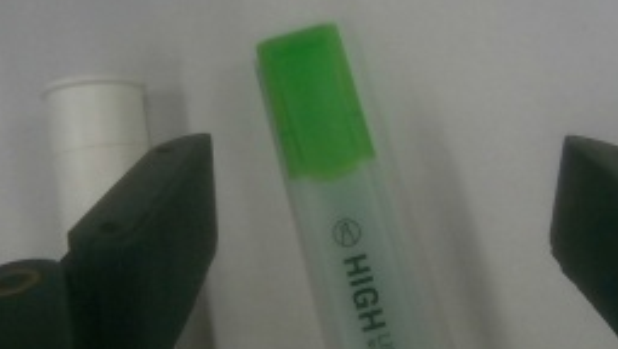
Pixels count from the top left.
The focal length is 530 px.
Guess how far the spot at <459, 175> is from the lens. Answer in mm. 149 millimetres
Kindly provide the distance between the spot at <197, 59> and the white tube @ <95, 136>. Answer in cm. 4.0 centimetres
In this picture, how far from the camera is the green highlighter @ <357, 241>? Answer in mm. 137 millimetres
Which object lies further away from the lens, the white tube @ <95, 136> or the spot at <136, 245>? the white tube @ <95, 136>
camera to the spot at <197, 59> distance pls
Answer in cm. 15.8 centimetres
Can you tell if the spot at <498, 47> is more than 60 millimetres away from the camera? yes
